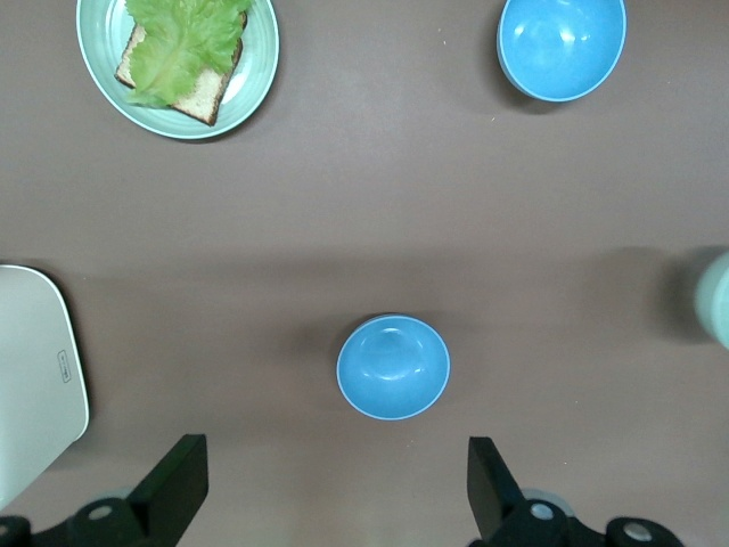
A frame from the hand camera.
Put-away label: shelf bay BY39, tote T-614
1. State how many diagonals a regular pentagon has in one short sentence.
A regular pentagon has five diagonals.
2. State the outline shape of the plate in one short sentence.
The plate is round.
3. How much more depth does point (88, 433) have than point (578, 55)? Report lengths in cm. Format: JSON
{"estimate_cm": 8.2}
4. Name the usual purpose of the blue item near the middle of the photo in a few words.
Holding food or liquid.
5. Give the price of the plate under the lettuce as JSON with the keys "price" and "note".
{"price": null, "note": "The photo can't show what the plate cost."}
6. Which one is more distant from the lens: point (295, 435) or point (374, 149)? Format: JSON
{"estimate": "point (295, 435)"}
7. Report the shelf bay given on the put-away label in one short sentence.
The shelf bay on the label is BY39.
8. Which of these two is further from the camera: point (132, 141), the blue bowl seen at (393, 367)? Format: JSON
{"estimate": "blue bowl seen at (393, 367)"}
